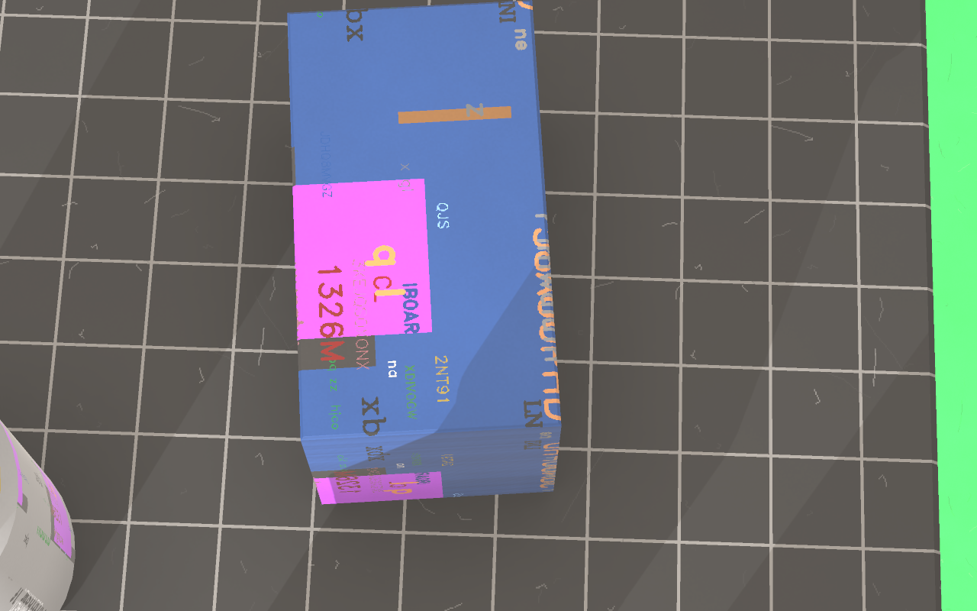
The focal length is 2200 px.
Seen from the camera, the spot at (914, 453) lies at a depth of 606 mm.
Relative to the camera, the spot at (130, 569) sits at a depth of 596 mm.
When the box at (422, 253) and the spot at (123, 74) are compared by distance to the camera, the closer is the box at (422, 253).
